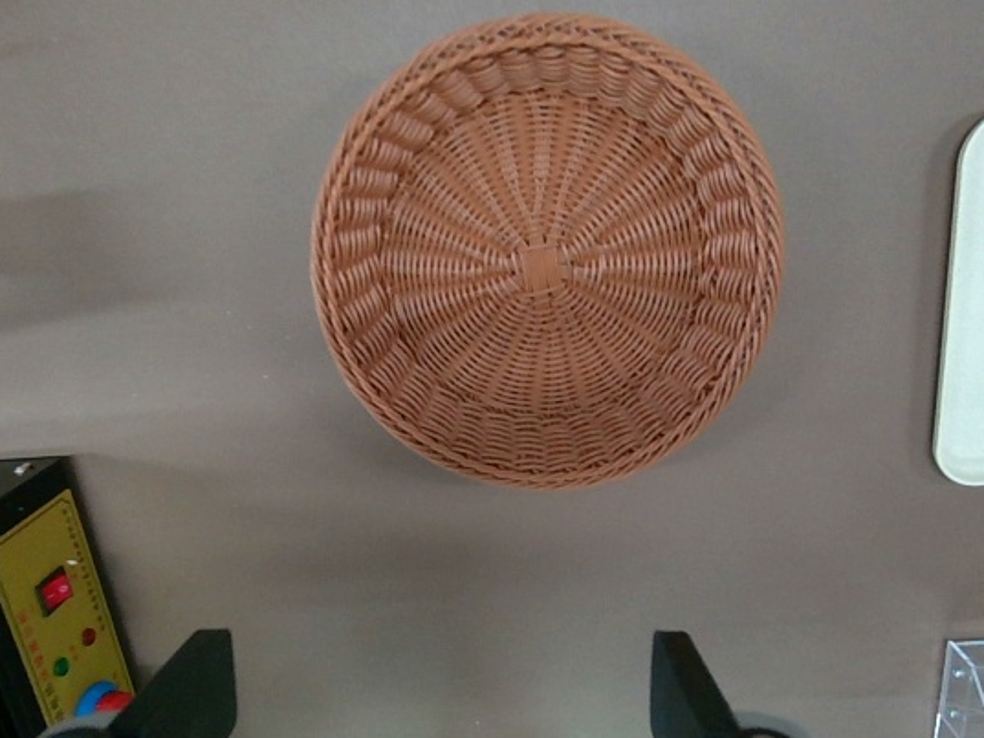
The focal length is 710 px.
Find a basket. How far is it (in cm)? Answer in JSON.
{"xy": [546, 220], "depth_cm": 47.2}
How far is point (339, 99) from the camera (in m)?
0.461
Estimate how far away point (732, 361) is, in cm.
45.6
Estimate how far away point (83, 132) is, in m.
0.475
